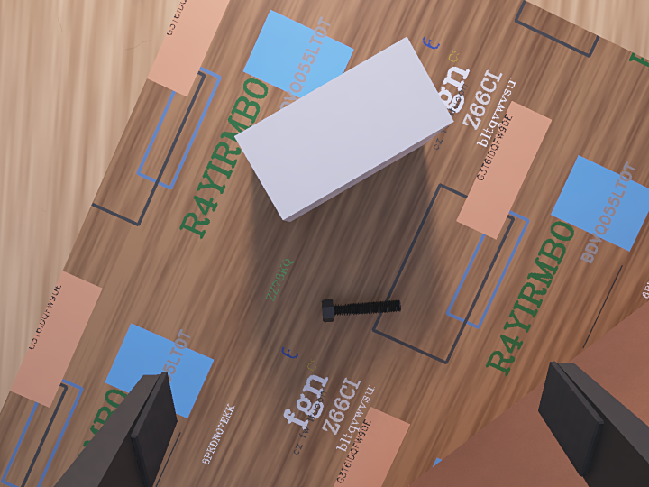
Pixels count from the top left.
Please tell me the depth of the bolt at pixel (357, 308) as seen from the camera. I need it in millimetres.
It's 196 mm away.
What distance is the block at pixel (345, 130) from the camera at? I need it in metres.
Depth: 0.157 m.
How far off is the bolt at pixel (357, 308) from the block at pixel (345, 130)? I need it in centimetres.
They're about 8.4 cm apart.
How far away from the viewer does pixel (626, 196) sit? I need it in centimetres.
Approximately 20.4 cm.
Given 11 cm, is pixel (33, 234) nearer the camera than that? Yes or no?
No.
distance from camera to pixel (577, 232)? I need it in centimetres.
The depth is 20.4 cm.
